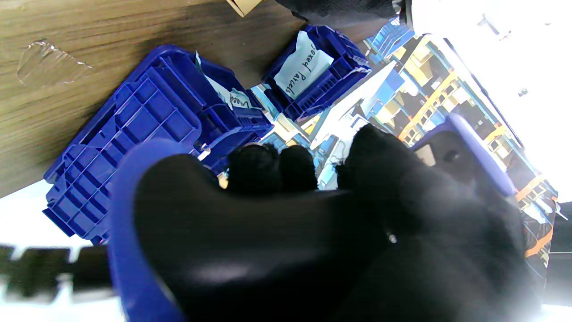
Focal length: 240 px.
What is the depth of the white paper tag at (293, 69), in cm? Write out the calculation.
Actual size ≈ 12.2 cm
Edge pixels: (278, 86), (315, 47)
Apparent size = √((315 - 278)² + (86 - 47)²) = 54 px
Distance = focal length · actual size / apparent size = 240 · 12.2 / 54 = 54.2 cm
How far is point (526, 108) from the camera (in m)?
1.21
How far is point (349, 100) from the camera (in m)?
0.92
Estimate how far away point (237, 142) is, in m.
0.47
